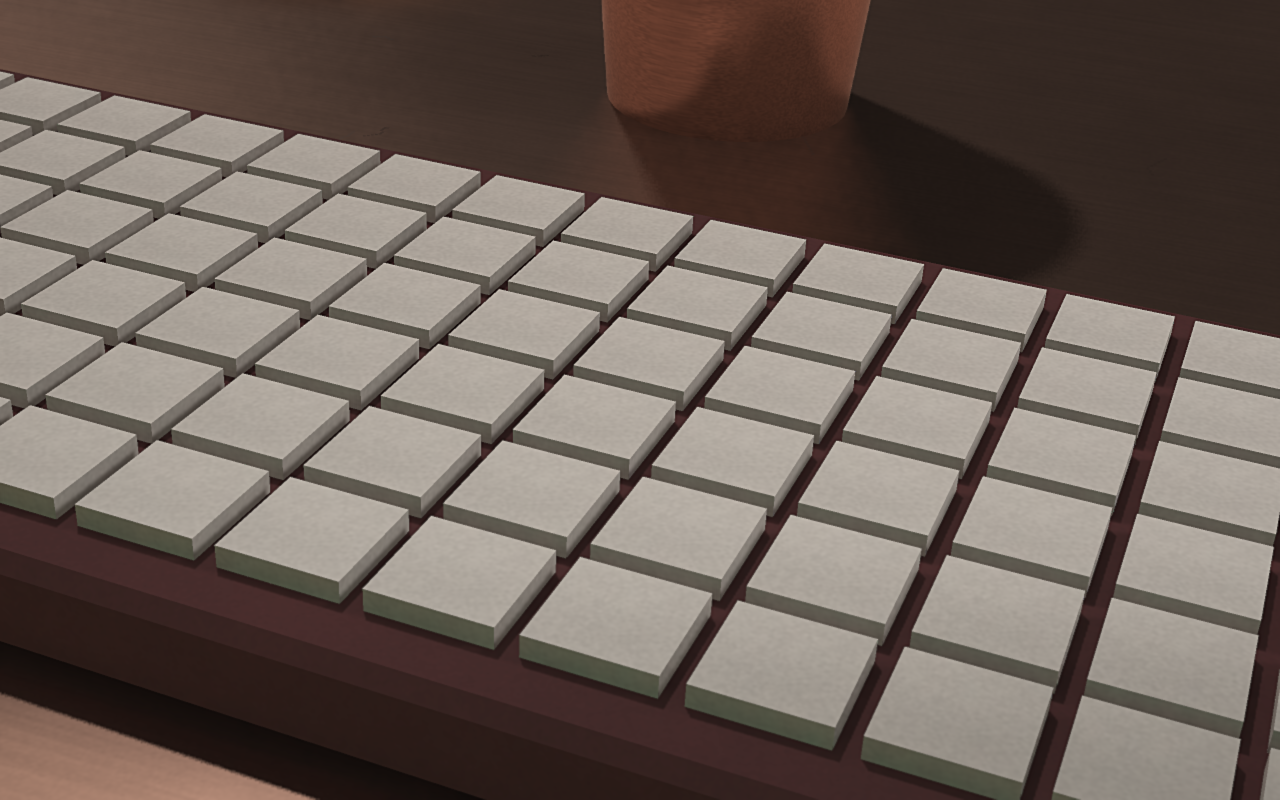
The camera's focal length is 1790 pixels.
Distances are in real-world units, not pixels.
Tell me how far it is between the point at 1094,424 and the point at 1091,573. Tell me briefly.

That's roughly 37 millimeters.

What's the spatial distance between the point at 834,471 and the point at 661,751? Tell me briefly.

Approximately 54 millimeters.

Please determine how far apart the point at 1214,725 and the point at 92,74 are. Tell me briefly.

It's about 279 millimeters.

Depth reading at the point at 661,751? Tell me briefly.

Depth: 180 millimeters.

